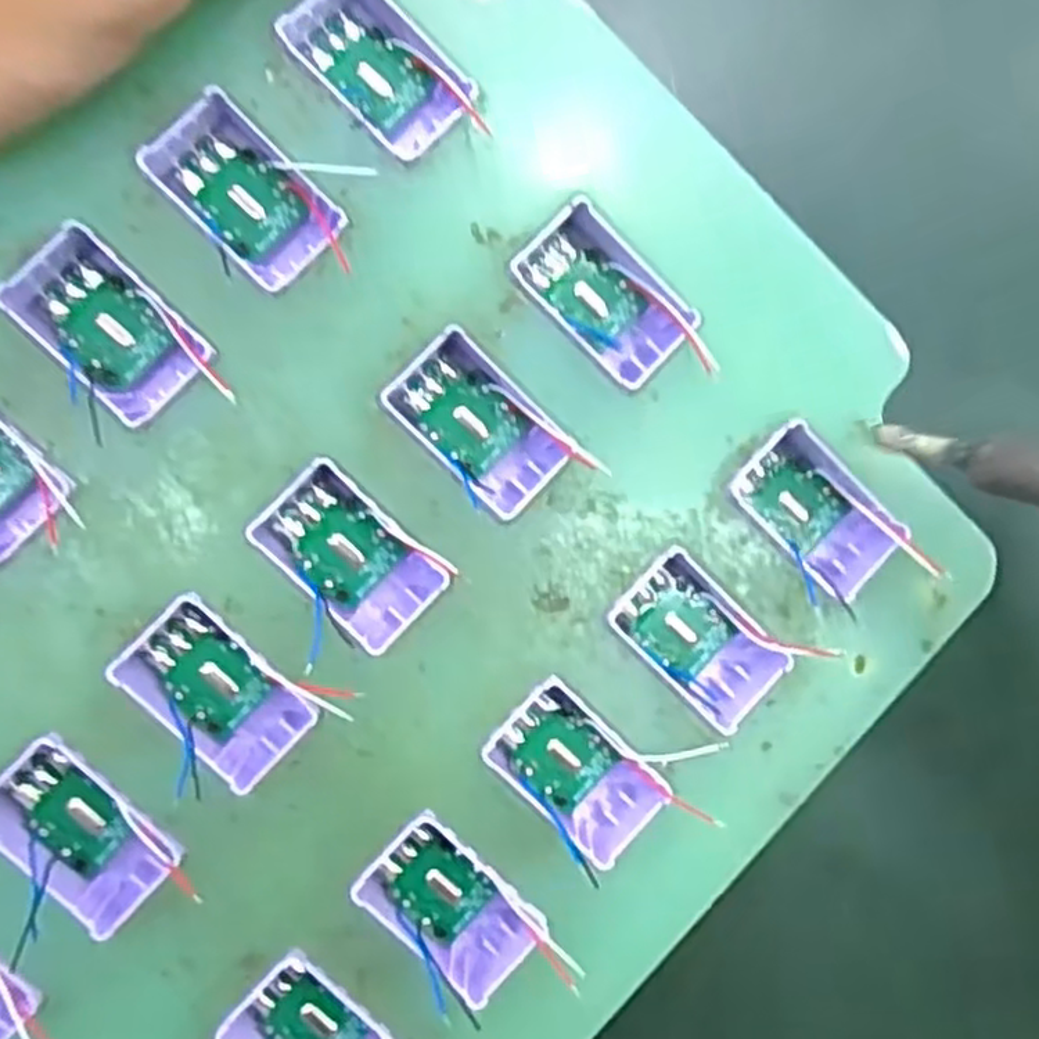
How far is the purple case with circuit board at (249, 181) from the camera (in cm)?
16.1
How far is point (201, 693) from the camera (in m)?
0.154
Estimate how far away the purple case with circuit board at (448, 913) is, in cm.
16.6
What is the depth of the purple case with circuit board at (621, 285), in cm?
17.0
